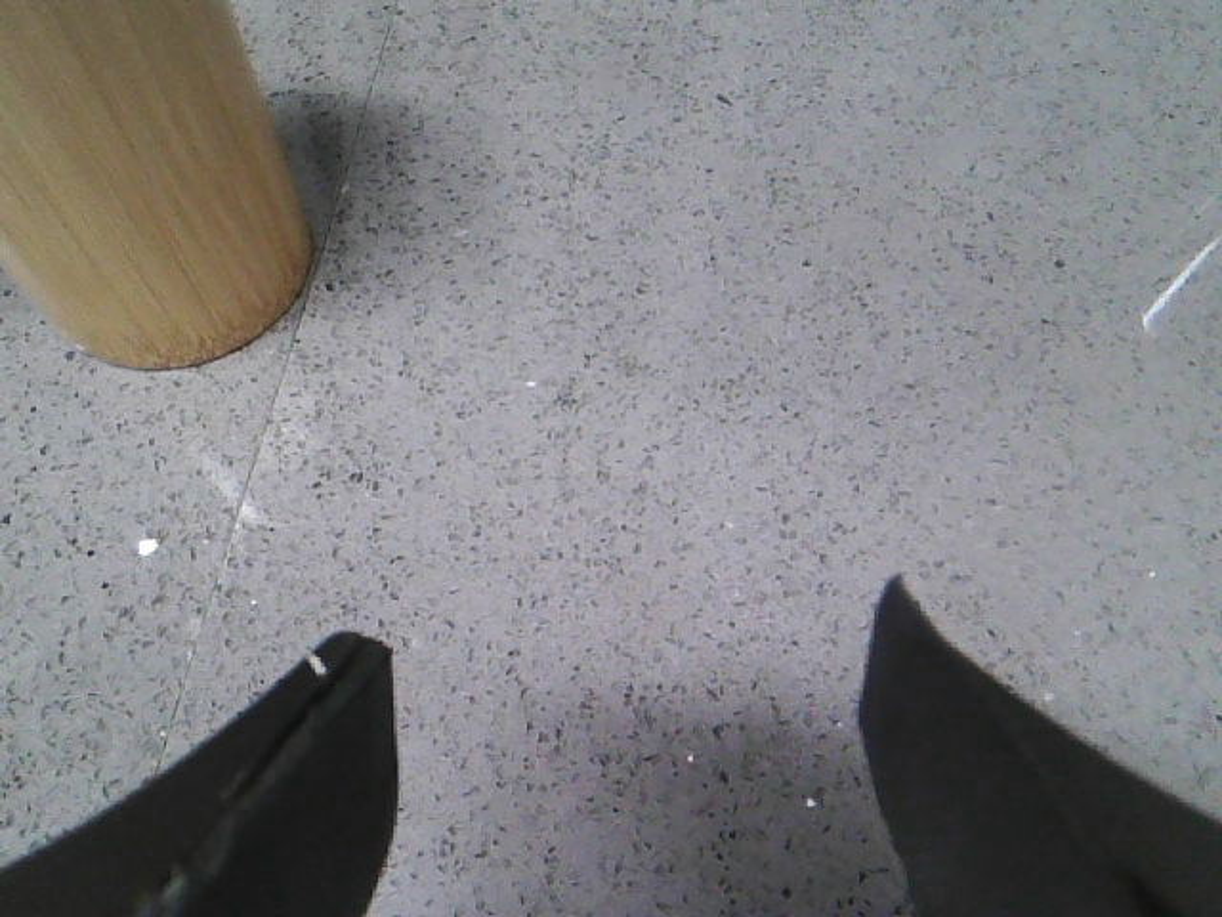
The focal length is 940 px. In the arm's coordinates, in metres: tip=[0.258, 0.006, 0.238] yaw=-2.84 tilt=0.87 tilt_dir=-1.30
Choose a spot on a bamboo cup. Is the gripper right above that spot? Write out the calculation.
Bamboo cup: at (155, 234)
Where the gripper would land: (614, 825)
Offset right in the picture ≈ -0.110 m
Offset up in the picture ≈ 0.127 m
Picture right, in the arm's axes = (cos(yaw), sin(yaw)) = (cos(-2.84), sin(-2.84)) = (-0.955, -0.297)
Picture up, in the arm's axes = (-sin(yaw), cos(yaw)) = (0.297, -0.955)
Move = offset right * picture right + offset up * picture up = -0.110 * (-0.955, -0.297) + 0.127 * (0.297, -0.955) = (0.143, -0.089) m
Goal = tip + move = (0.258, 0.006) + (0.143, -0.089) = (0.401, -0.083) m
Length of the move = sqrt(0.143^2 + (-0.089)^2) = 0.168 m
Lined up (within 0.02 m)? 0.168 >= 0.02, so no
